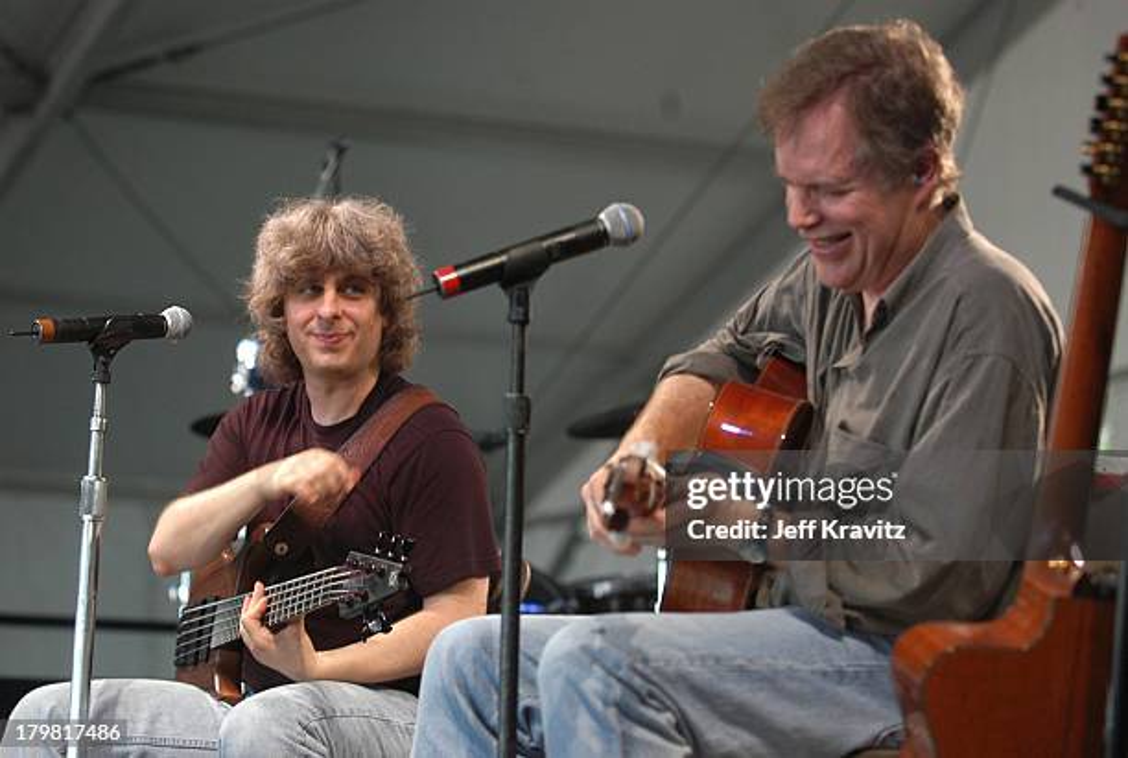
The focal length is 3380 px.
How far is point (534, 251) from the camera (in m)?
5.057
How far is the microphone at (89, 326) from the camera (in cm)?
668.0
